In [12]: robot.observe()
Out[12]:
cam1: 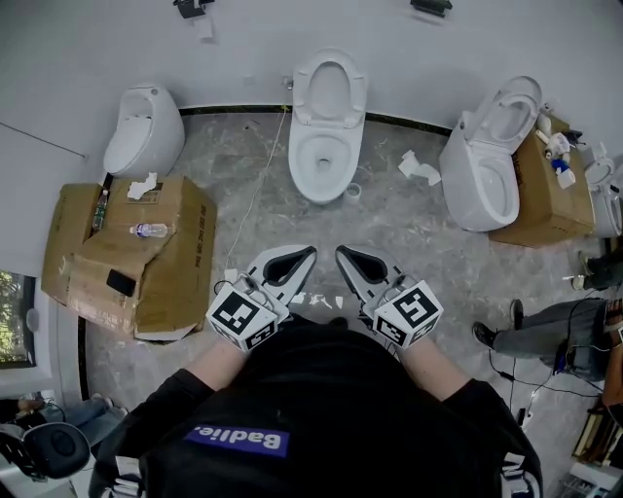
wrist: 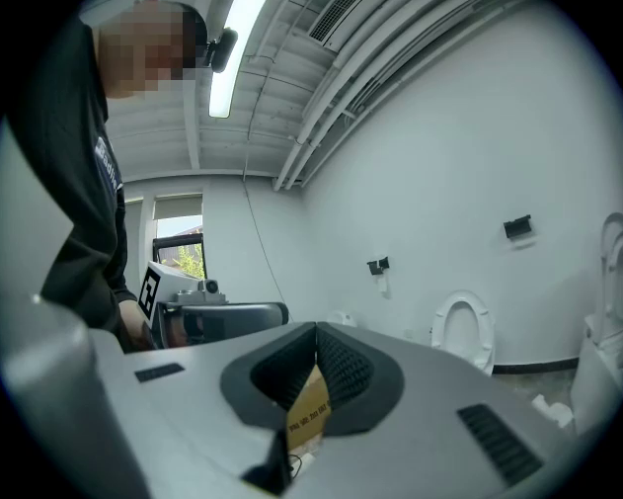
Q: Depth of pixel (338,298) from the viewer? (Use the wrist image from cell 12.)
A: 1.84 m
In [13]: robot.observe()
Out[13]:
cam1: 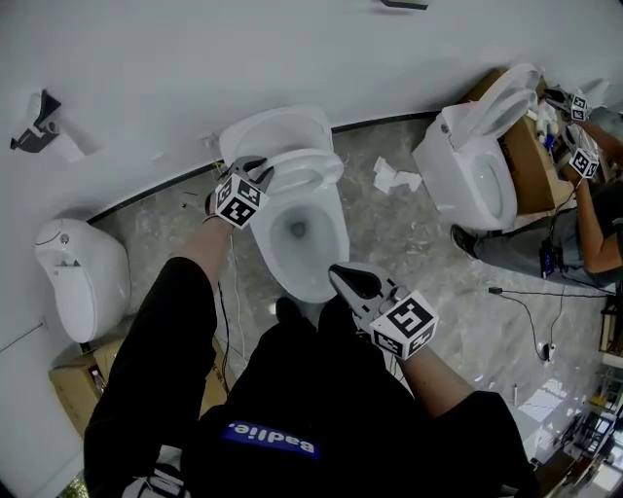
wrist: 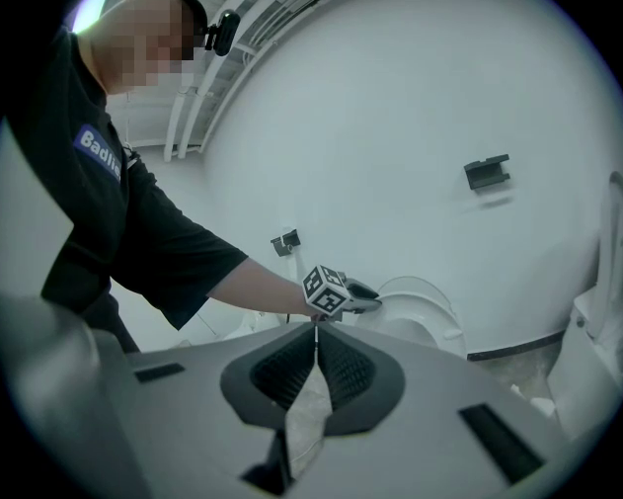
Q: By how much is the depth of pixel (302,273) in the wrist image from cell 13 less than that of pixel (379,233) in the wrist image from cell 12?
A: 0.26 m
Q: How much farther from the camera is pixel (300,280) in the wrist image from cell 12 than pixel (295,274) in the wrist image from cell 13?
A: 0.93 m
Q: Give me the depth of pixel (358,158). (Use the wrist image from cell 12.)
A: 1.38 m
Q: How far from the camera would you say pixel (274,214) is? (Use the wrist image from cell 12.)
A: 2.07 m
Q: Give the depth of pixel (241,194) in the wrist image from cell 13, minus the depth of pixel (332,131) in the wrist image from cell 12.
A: -0.48 m
